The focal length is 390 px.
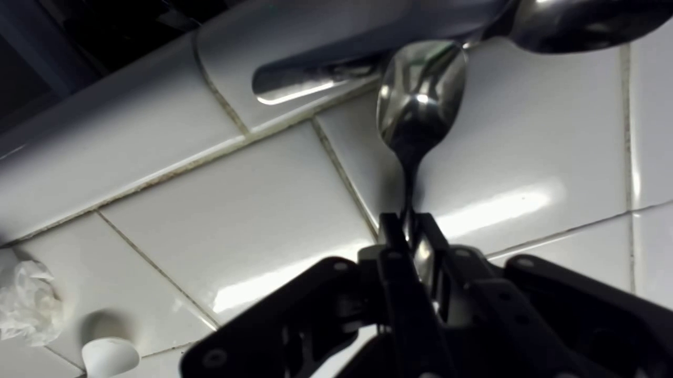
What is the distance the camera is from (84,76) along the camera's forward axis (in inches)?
10.83

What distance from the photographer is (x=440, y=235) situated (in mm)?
143

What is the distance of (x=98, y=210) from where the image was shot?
0.587ft

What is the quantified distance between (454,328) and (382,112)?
77 mm

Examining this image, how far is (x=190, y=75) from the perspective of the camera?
140 mm

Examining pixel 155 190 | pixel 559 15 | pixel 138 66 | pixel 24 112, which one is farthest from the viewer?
pixel 24 112

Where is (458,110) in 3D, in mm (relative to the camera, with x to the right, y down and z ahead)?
(43, -29, 138)

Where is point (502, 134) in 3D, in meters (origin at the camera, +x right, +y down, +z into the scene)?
(0.066, -0.024, 0.157)

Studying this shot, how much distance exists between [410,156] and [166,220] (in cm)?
11.8

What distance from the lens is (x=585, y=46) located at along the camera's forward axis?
125 mm

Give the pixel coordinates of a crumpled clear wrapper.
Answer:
(29,304)

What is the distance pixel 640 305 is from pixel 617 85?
8.7cm

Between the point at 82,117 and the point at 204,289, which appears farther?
the point at 204,289

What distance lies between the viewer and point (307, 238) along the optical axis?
7.49 inches

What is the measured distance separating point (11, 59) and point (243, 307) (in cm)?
22.1

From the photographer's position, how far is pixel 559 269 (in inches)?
4.61

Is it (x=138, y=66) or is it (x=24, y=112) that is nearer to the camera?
(x=138, y=66)

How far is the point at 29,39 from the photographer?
0.248 metres
